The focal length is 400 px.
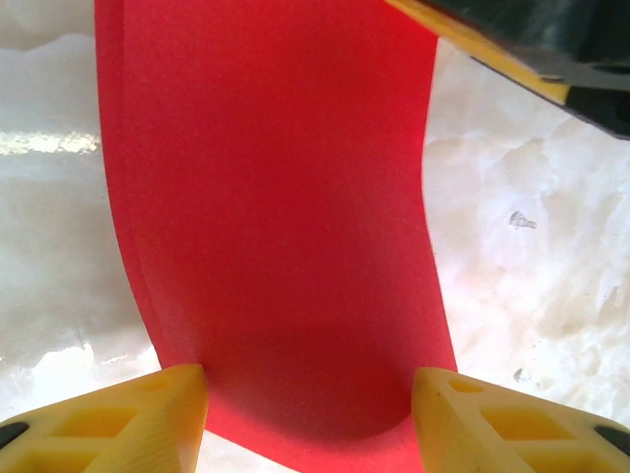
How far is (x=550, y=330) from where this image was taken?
173 mm

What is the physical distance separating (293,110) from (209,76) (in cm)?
2.4

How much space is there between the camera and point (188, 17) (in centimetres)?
9.8

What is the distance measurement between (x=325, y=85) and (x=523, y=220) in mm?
95

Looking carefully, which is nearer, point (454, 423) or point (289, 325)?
point (454, 423)

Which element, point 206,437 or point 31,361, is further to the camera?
point 206,437

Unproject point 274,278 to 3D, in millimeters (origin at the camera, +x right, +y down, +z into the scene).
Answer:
(-12, 12, 116)

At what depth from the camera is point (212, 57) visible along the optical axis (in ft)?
0.333

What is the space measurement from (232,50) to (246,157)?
0.028 metres

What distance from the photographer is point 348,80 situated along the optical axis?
0.368 ft

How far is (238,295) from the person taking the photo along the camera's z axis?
0.371 feet

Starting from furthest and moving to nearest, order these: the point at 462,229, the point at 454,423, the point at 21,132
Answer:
1. the point at 462,229
2. the point at 21,132
3. the point at 454,423

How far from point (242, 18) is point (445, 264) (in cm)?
10.3

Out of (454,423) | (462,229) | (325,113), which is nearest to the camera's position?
(454,423)

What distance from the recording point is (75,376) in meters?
0.108

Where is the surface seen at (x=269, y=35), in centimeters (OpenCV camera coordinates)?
(-1.2, -5.3, 10.4)

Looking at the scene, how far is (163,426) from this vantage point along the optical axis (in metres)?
0.068

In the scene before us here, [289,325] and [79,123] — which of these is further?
[289,325]

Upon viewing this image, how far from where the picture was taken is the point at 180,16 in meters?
0.097

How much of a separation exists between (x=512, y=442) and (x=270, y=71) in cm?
9.9

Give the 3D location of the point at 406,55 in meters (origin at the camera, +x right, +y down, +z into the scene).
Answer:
(0.027, -0.054, 0.118)

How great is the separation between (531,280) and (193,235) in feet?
0.442

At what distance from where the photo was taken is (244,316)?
0.374 ft
